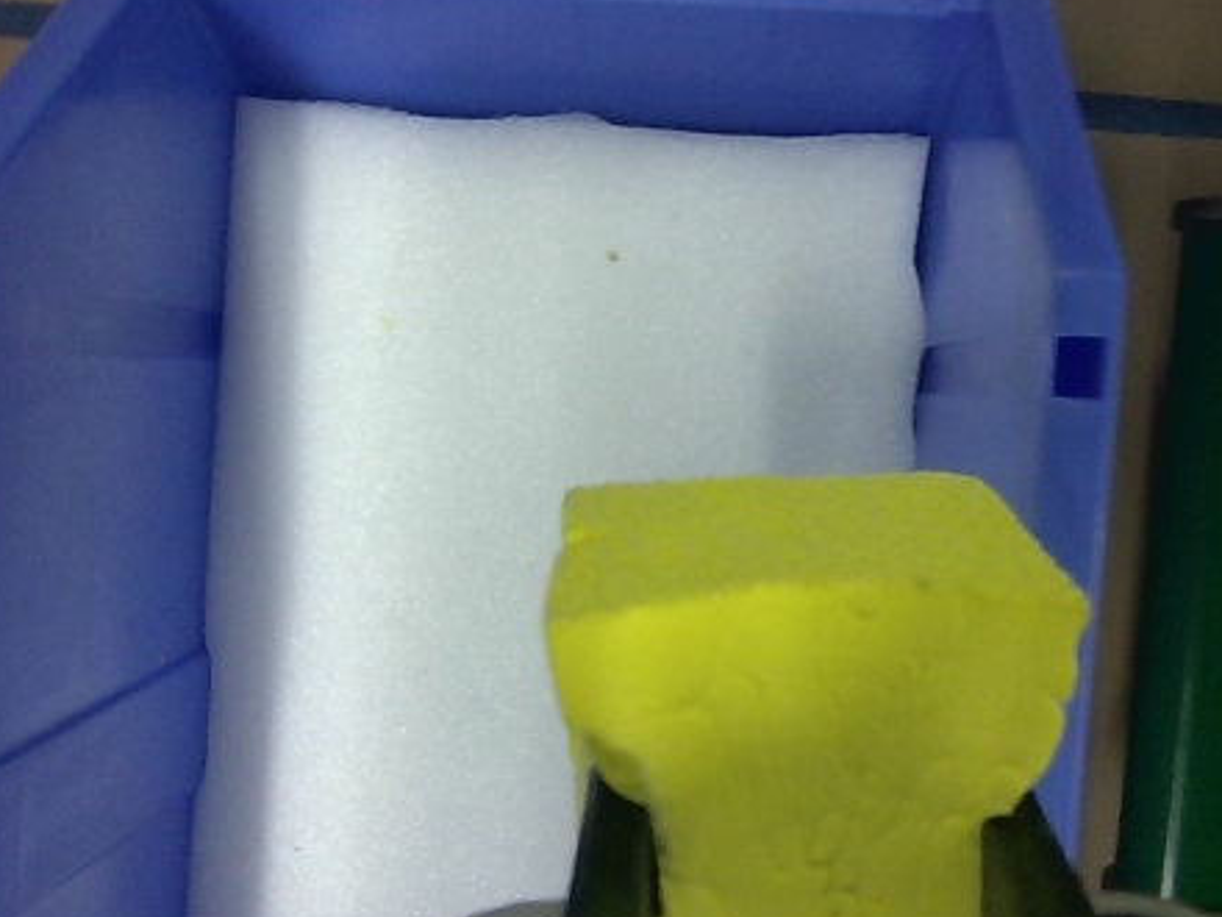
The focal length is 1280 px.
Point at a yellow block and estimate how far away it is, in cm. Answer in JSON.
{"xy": [820, 671], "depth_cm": 14.0}
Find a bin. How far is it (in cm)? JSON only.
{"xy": [56, 259], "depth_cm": 23.9}
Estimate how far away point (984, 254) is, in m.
0.261
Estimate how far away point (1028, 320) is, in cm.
22.3
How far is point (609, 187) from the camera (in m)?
0.311
